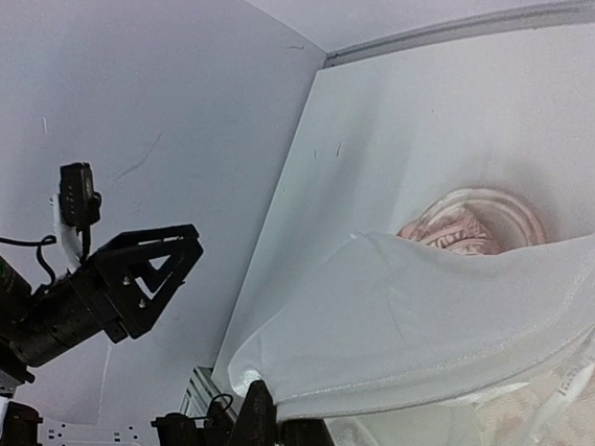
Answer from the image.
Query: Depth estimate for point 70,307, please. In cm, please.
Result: Looks like 24.4 centimetres.
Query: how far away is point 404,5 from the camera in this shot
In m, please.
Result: 0.489 metres, roughly.
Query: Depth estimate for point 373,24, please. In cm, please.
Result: I'd say 57.2 centimetres.
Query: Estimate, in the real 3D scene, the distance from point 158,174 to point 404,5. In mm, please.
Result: 509 millimetres or so.
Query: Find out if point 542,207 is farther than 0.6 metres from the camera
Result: no
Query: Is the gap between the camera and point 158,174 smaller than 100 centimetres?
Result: yes
